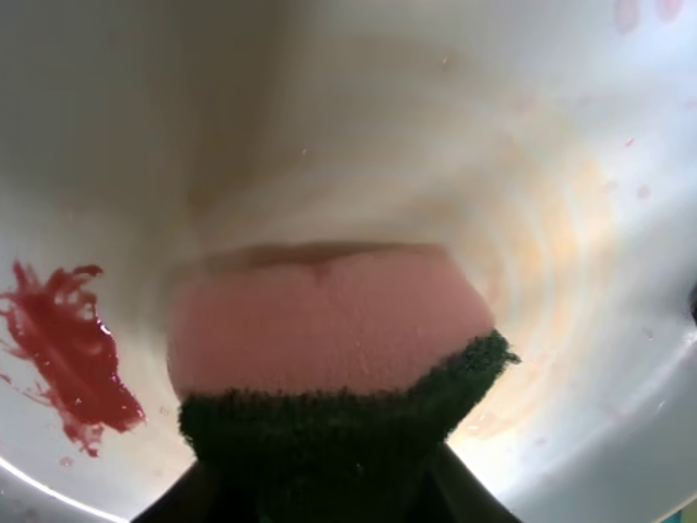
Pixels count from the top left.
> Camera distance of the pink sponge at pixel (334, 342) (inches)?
3.0 in.
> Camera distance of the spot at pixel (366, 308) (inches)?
3.1 in.
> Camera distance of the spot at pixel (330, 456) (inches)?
2.7 in.
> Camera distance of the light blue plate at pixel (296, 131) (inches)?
2.9 in.
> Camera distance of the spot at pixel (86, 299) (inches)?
3.3 in.
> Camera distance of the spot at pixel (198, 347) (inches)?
3.1 in.
